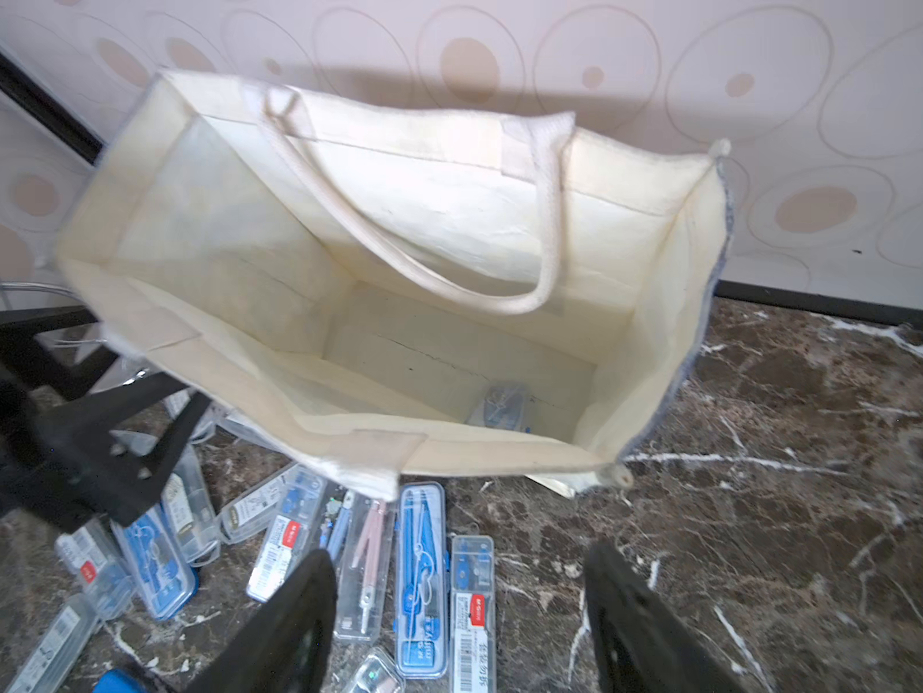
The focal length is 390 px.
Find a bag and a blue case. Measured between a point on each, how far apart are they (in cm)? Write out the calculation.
Bag: at (304, 316), depth: about 44.5 cm
Blue case: at (423, 559), depth: about 38.6 cm
Offset across the image: about 27.0 cm
Depth offset = 44.5 - 38.6 = 5.9 cm
Distance = sqrt(offset across the image^2 + depth offset^2) = sqrt(27.0^2 + 5.9^2) = 27.6 cm
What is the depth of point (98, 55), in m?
0.472
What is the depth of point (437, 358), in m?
0.473
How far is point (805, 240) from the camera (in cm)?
40.2
